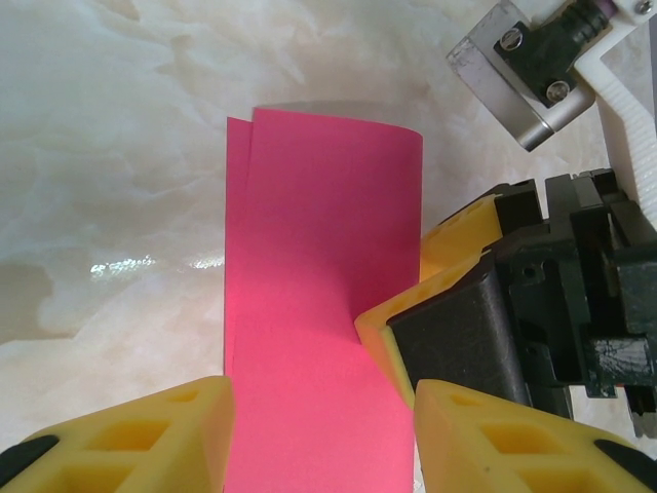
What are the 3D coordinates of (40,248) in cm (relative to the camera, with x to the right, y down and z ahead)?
(-8.8, -0.1, 12.4)

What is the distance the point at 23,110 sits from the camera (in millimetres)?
123

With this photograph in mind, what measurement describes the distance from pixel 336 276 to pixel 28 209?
0.118 metres

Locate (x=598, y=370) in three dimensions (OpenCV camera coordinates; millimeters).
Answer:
(76, 33, 109)

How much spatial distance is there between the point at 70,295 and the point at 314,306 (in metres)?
0.094

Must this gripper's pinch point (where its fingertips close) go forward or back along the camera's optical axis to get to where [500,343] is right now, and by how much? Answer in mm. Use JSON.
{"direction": "forward", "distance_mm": 19}

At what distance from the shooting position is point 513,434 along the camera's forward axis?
0.232 ft

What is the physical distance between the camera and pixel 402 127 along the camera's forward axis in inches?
8.52

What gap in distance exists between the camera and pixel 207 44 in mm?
156

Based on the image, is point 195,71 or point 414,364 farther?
point 195,71

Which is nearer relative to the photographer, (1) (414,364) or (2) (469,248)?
(1) (414,364)

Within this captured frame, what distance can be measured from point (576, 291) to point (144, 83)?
6.00 inches

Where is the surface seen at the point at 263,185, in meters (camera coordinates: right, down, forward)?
(-0.024, -0.027, 0.169)

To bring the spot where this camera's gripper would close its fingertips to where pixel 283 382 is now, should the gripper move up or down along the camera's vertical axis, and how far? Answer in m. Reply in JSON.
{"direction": "down", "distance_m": 0.022}

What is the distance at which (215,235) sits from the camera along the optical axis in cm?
15.7

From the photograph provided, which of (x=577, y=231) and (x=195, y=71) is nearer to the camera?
(x=577, y=231)

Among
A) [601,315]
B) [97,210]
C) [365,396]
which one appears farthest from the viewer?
[365,396]

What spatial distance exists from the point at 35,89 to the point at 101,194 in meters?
0.036

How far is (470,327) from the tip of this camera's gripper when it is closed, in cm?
4.8

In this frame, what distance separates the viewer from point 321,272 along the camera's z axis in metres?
0.183

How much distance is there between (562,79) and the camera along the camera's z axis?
4.73 inches

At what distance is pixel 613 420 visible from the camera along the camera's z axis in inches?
14.42

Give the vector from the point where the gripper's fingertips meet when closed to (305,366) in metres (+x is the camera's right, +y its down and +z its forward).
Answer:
(-0.008, 0.017, 0.083)

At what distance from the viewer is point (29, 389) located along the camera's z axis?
0.402 feet

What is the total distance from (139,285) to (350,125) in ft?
0.391

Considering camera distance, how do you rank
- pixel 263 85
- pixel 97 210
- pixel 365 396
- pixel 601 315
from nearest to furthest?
pixel 601 315 < pixel 97 210 < pixel 263 85 < pixel 365 396

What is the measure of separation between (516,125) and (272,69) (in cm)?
10.1
